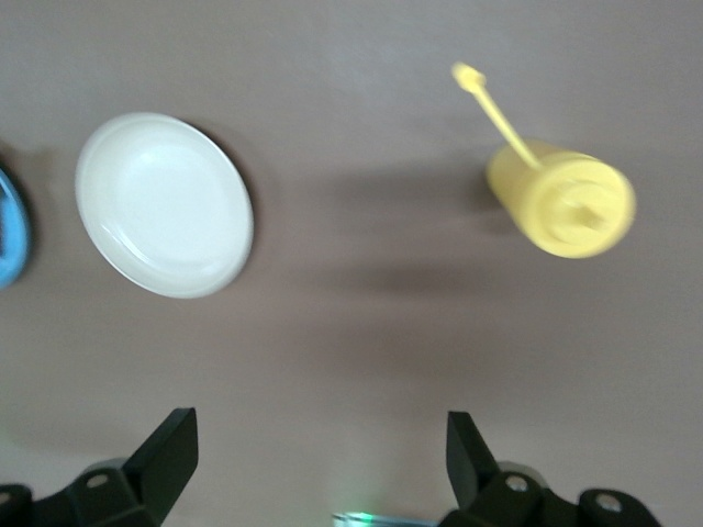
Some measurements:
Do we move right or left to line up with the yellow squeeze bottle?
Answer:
Right!
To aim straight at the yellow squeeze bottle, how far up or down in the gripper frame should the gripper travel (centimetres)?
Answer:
8.6 cm up relative to the gripper axis.
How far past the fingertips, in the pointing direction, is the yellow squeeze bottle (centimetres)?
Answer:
Something like 9.5 cm.
